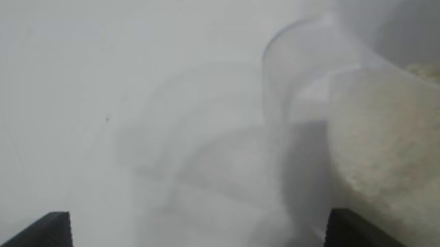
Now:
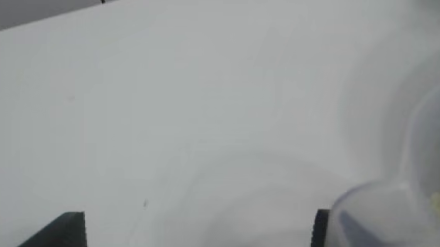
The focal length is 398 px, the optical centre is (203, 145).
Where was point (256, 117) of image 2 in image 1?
[221, 42]
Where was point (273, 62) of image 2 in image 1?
out of view
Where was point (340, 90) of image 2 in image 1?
[303, 11]
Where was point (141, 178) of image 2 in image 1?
[107, 106]
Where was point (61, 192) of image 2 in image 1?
[27, 125]
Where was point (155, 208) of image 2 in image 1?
[122, 132]
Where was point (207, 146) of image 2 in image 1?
[172, 72]
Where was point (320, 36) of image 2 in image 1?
out of view
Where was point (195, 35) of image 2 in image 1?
out of view
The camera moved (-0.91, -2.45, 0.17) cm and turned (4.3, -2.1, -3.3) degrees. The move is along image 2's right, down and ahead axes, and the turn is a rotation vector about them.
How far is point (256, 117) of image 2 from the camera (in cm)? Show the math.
Same point in image 1: (221, 42)
Lens distortion: small
Corrected for the turn = (221, 42) rotated by (-4.3, 2.1, 3.3) degrees = (240, 75)
Disparity in y = 75 - 117 = -42 px
Pixels from centre = 75 - 145 = -70 px
Depth = (focal length * move down - pixels from centre * move ahead) / disparity = (398 * (-2.45) - (-70) * 0.17) / (-42) = (-975.1 - (-11.9)) / (-42) = -963.2 / (-42) = 22.9 cm
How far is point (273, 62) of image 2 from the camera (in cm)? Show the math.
Same point in image 1: out of view, so can't triangulate
Depth: about 26.1 cm
